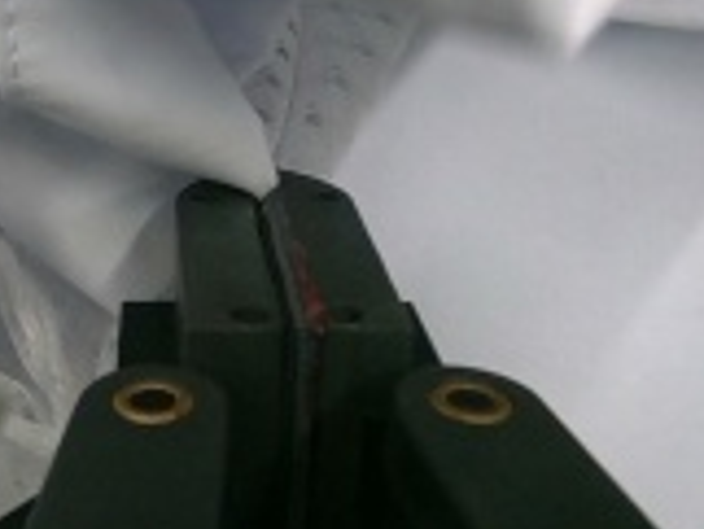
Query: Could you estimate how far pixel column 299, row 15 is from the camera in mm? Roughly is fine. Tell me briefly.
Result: Its depth is about 112 mm.
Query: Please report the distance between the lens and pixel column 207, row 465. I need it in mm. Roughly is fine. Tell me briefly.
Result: Its depth is about 62 mm.
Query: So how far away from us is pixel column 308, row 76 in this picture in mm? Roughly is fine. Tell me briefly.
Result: About 115 mm.
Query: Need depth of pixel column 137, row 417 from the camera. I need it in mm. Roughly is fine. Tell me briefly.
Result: Close to 66 mm.
